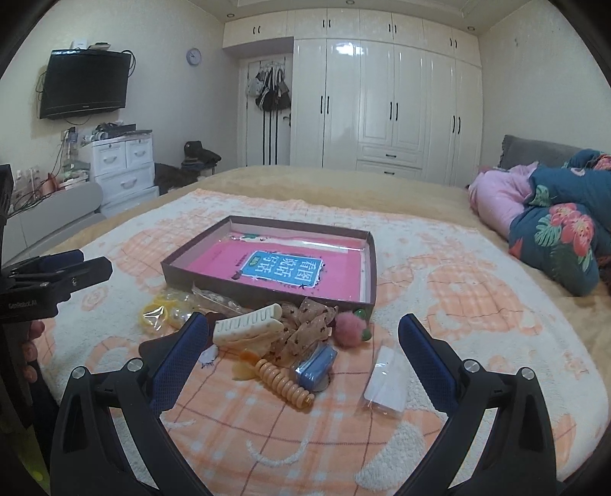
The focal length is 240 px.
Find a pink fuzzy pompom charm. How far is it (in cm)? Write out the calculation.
Position in the image: (351, 331)
Endpoints: (333, 337), (365, 321)
Span in pixels = sqrt((365 - 333)^2 + (337 - 321)^2) = 36 px
Real span ≈ 3.7 cm
Depth = focal length * real span / span in pixels = 240 * 3.7 / 36 = 24.7 cm
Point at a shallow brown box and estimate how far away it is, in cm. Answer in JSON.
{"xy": [336, 240], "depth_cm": 45.8}
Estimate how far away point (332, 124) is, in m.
2.42
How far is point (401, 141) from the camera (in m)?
2.31
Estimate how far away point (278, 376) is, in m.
0.18
